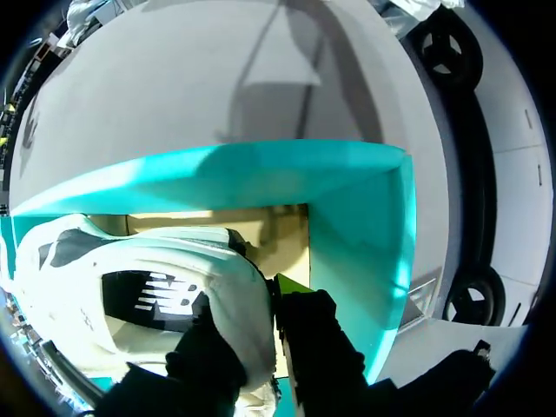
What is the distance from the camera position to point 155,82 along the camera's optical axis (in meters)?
0.174

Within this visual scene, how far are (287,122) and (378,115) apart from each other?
133mm

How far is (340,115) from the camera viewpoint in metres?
0.194

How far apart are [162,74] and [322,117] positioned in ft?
0.763

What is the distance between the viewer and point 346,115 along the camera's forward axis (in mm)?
195

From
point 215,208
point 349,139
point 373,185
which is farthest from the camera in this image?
point 349,139

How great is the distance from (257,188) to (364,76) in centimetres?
26.1

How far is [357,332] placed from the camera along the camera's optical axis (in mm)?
82

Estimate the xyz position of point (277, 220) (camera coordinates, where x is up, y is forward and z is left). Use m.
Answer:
(-0.012, 0.186, -0.006)

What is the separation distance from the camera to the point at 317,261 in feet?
0.536

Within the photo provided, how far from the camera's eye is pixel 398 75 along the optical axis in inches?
7.94

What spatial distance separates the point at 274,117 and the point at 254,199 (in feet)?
0.382

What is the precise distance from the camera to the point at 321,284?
0.152 m

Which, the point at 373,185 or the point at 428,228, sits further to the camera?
the point at 428,228

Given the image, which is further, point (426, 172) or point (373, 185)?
point (426, 172)

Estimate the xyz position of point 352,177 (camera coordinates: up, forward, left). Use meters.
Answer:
(0.013, 0.070, -0.033)

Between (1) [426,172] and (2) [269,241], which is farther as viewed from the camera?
(1) [426,172]

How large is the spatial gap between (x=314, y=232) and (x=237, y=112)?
15.3 cm

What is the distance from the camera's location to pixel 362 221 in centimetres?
8.4

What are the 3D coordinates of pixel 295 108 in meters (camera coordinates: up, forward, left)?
(0.116, 0.190, -0.028)

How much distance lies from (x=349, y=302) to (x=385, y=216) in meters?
0.064

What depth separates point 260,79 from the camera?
18.5 centimetres

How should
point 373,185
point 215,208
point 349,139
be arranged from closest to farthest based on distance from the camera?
point 373,185 → point 215,208 → point 349,139
